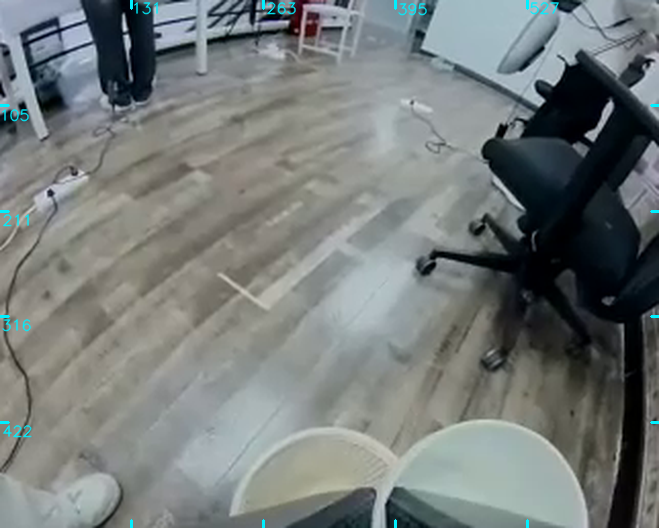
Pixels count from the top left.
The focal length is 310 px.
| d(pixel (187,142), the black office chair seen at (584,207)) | 152 cm. |
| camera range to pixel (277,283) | 91 cm. |
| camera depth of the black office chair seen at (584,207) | 51 cm. |
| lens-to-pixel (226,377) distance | 70 cm. |
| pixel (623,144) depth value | 41 cm. |
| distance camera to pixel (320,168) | 135 cm. |
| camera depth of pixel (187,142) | 140 cm. |
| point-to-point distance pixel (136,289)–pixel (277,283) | 41 cm. |
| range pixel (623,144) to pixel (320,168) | 110 cm. |
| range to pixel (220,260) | 94 cm. |
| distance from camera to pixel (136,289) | 85 cm. |
